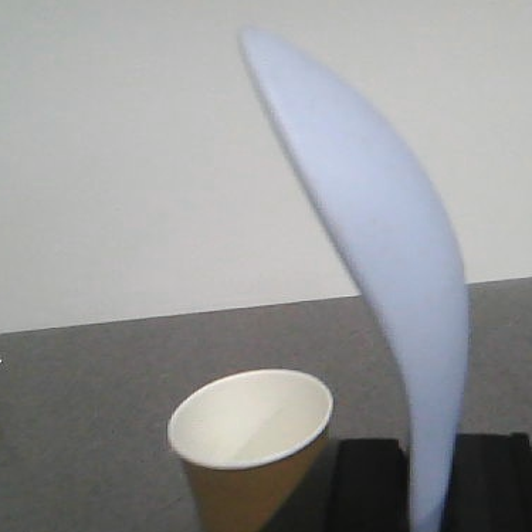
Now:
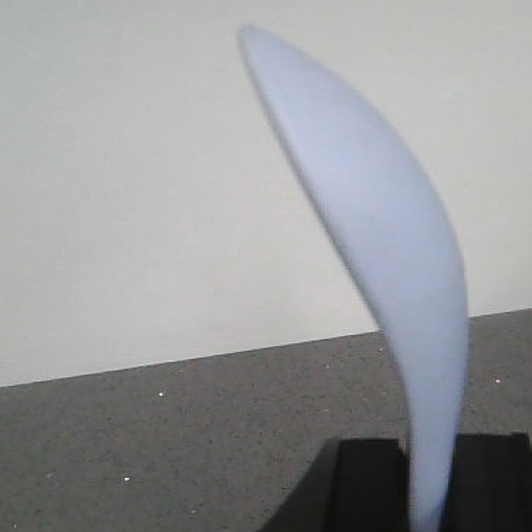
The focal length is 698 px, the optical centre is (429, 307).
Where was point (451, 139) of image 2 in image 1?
[476, 131]
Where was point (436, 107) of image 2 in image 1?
[463, 105]
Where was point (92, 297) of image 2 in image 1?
[191, 252]
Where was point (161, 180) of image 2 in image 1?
[247, 160]
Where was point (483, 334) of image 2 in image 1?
[501, 294]
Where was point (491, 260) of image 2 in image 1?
[509, 233]
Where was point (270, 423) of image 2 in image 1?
[326, 349]
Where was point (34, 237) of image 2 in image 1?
[151, 203]
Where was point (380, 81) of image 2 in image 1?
[419, 84]
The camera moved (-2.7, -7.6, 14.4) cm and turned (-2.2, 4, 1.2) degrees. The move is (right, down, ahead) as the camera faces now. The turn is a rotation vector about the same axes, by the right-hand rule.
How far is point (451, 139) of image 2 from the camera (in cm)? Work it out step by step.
In image 1: (476, 131)
Lens distortion: small
Corrected for the turn = (476, 131) rotated by (2.2, -4, -1.2) degrees = (423, 102)
Parallax in y = 102 - 139 = -37 px
Pixels from centre = 102 - 307 = -205 px
Depth = (focal length * move down - pixels from centre * move ahead) / parallax = (698 * (-7.6) - (-205) * 14.4) / (-37) = (-5304.8 - (-2952)) / (-37) = -2352.8 / (-37) = 63.6 cm
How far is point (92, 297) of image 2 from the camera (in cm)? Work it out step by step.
In image 1: (191, 252)
Lens distortion: small
Corrected for the turn = (191, 252) rotated by (2.2, -4, -1.2) degrees = (133, 229)
Parallax in y = 229 - 297 = -68 px
Pixels from centre = 229 - 307 = -78 px
Depth = (focal length * move down - pixels from centre * move ahead) / parallax = (698 * (-7.6) - (-78) * 14.4) / (-68) = (-5304.8 - (-1123.2)) / (-68) = -4181.6 / (-68) = 61.5 cm
